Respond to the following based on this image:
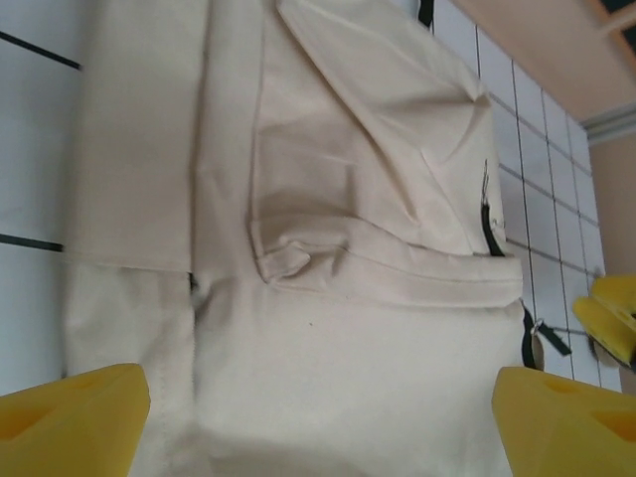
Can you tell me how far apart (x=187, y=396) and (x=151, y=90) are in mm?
153

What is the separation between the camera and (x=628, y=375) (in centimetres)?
66.2

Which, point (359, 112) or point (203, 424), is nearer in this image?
point (203, 424)

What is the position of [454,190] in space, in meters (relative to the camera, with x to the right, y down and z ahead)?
(0.099, -0.036, 0.279)

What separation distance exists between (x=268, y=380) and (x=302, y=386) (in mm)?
23

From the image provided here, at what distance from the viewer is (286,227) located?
0.20 metres

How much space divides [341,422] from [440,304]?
0.10 metres

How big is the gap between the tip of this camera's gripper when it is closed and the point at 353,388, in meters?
0.16

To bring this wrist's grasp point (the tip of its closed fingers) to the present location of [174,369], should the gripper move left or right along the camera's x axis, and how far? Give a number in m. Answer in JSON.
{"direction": "left", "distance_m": 0.069}

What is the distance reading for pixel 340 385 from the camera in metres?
0.24

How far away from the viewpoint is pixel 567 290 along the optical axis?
1.891 ft

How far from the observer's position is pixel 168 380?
0.608ft

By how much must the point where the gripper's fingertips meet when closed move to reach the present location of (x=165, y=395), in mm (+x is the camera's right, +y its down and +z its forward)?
(-73, 39, 91)

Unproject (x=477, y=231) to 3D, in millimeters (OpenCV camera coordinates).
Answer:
(126, -8, 305)

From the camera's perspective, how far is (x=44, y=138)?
196mm

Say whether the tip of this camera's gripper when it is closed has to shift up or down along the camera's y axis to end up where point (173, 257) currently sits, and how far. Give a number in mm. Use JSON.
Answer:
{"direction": "up", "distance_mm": 26}

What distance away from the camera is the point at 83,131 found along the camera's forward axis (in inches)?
7.19

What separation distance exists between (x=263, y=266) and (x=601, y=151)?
86.3 centimetres

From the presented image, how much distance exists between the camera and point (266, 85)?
21.8cm

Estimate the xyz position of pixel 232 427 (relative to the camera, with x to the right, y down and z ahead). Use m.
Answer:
(-0.044, 0.097, 0.203)

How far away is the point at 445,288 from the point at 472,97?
0.18m

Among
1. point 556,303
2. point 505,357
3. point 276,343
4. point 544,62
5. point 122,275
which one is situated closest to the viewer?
point 122,275

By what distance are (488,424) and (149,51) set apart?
351 millimetres

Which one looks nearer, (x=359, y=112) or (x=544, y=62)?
(x=359, y=112)

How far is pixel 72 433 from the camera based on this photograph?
6.8 centimetres

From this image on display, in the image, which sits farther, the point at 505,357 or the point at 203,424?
the point at 505,357

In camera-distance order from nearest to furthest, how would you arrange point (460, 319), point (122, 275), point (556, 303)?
point (122, 275), point (460, 319), point (556, 303)
